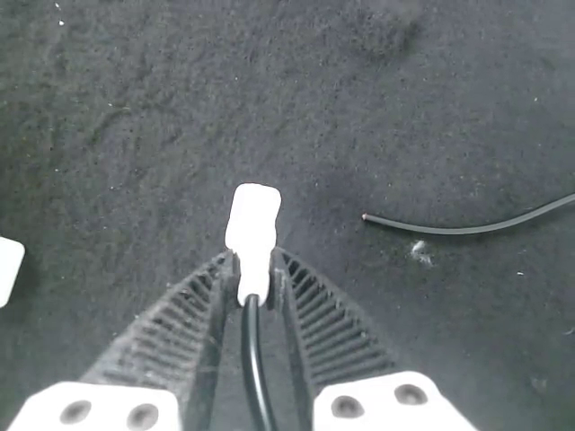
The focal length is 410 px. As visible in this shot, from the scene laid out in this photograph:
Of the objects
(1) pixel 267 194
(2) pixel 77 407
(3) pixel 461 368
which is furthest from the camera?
(3) pixel 461 368

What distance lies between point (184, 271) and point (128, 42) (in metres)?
0.107

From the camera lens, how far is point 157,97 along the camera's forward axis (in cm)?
18.5

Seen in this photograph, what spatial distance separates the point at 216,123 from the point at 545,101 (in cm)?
15.0

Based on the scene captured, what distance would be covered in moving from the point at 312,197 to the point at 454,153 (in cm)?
6.7

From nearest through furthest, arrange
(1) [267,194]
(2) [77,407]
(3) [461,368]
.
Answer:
1. (2) [77,407]
2. (1) [267,194]
3. (3) [461,368]

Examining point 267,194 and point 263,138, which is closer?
point 267,194

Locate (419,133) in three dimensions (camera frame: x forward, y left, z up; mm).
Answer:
(185, -62, 35)

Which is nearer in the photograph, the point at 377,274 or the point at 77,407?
the point at 77,407

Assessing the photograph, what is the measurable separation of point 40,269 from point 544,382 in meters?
0.224

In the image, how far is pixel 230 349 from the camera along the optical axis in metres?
0.175

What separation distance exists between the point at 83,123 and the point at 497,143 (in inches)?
7.34

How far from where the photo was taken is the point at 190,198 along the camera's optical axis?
181 mm

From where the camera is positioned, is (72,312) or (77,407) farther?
(72,312)

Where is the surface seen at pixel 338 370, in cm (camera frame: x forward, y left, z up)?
(8.5, -1.2, -3.3)

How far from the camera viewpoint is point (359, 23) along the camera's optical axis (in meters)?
0.189

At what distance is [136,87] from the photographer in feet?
0.607

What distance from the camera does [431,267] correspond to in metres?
0.180

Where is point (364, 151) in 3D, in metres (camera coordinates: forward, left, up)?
(0.184, -0.037, 0.027)

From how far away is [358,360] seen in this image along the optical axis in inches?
3.42

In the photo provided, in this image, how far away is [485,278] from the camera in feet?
0.592

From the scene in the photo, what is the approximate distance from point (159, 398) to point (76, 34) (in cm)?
17.5

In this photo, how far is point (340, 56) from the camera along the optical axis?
187mm
